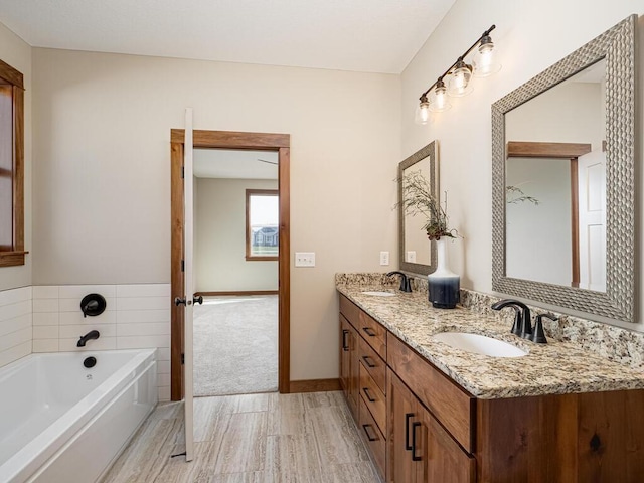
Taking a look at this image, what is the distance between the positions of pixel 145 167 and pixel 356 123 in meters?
1.76

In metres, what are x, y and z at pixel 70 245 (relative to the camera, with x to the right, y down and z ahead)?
(-1.93, 0.03, 2.51)

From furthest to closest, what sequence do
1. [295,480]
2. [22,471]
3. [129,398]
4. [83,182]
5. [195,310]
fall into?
[195,310] → [83,182] → [129,398] → [295,480] → [22,471]

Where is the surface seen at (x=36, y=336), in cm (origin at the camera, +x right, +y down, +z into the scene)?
(-218, 73, 250)

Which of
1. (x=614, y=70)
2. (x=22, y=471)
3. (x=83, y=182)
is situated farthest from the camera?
(x=83, y=182)

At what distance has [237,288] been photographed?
7.14 metres

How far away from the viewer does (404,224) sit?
2711 mm

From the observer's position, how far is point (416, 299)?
2.12 m

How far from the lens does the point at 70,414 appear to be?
159cm

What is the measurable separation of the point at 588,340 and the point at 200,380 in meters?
2.85

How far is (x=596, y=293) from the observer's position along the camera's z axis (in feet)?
3.61

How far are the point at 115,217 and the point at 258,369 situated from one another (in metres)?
1.85

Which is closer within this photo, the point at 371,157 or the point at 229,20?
the point at 229,20

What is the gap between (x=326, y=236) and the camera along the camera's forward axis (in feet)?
9.11

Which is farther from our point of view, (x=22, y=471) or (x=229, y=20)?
(x=229, y=20)

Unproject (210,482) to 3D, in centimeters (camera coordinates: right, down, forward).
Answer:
(-58, 126, 170)

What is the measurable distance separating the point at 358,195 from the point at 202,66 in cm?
164

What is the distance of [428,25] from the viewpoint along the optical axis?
7.23 feet

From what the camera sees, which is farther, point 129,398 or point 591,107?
point 129,398

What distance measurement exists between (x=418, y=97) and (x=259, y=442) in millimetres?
2659

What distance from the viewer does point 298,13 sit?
2082 millimetres

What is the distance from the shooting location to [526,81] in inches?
56.4

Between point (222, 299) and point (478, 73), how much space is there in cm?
620
